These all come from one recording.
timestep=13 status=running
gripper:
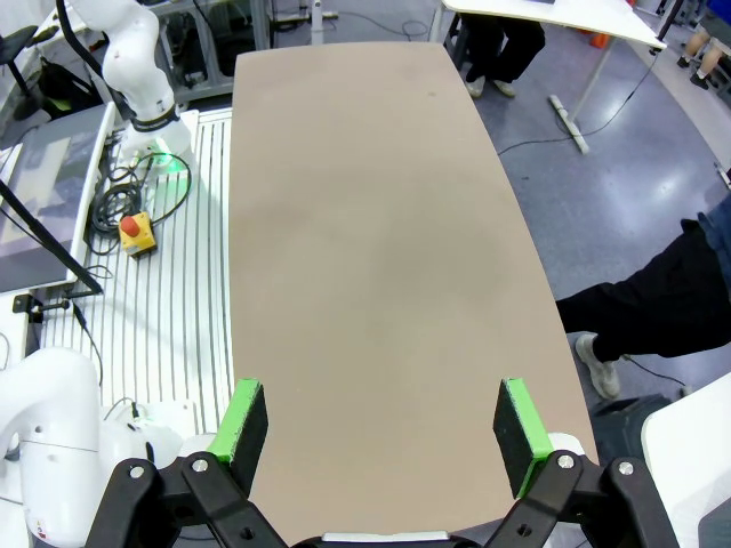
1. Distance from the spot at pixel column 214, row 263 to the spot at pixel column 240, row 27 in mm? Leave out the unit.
1822
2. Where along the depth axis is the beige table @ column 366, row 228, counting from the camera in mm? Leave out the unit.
783
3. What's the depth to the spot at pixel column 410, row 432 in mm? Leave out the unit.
630
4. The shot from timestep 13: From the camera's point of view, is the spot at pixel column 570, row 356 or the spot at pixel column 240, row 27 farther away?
spot at pixel column 240, row 27
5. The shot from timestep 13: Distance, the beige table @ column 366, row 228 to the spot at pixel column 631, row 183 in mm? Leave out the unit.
2151
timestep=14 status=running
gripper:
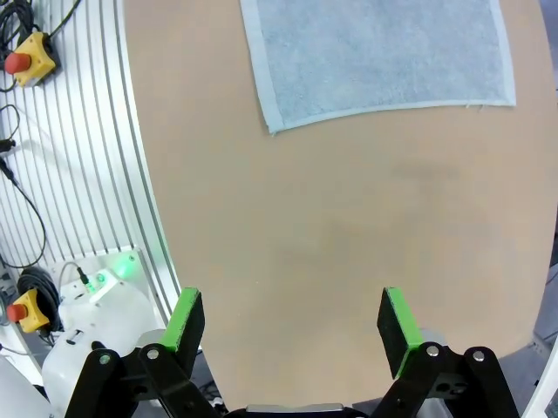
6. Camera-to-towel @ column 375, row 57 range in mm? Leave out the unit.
318
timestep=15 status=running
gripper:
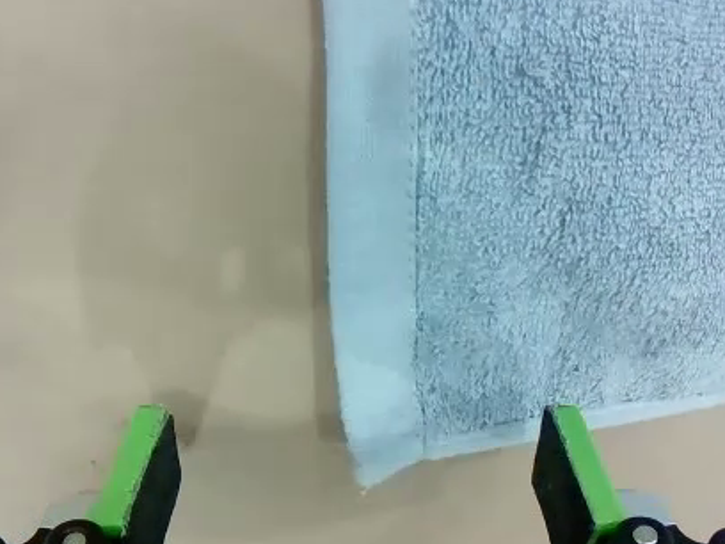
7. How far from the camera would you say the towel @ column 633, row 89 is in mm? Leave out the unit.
126
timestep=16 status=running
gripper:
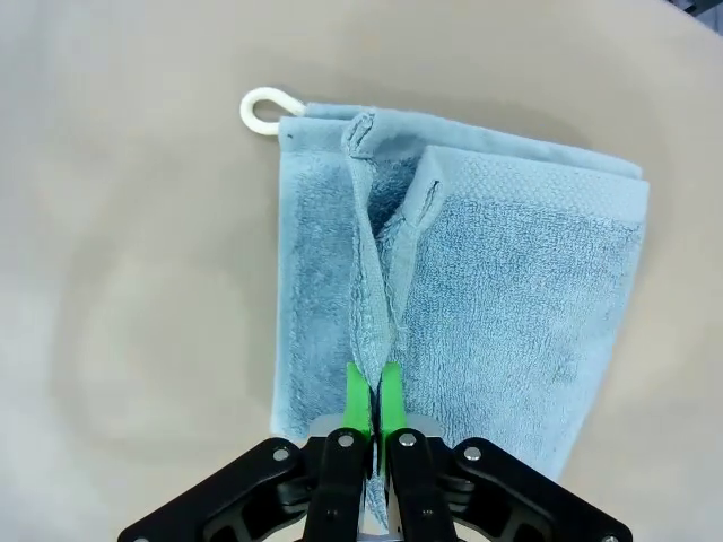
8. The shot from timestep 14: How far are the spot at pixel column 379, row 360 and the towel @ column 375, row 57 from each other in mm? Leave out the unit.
427
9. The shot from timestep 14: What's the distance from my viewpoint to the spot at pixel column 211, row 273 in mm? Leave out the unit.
392
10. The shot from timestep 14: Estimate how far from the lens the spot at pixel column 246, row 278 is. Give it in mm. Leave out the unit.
395
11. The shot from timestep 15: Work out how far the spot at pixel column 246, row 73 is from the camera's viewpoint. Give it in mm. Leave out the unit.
118
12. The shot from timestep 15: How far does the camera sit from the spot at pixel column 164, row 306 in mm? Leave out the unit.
135
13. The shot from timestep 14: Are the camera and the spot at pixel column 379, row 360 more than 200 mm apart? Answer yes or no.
Yes
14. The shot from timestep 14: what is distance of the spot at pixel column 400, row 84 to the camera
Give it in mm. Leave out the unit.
328
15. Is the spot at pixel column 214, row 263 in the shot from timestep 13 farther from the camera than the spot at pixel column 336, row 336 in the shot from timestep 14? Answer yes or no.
Yes
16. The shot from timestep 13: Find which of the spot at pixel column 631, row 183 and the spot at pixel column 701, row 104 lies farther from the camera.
spot at pixel column 701, row 104
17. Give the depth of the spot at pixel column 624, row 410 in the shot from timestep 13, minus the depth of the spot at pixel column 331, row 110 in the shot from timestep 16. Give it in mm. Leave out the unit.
1012
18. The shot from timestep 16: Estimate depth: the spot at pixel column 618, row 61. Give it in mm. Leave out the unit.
169
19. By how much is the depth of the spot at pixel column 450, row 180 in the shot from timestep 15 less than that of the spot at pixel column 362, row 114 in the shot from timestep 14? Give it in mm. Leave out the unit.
209
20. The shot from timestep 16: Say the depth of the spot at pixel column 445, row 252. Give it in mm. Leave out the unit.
167
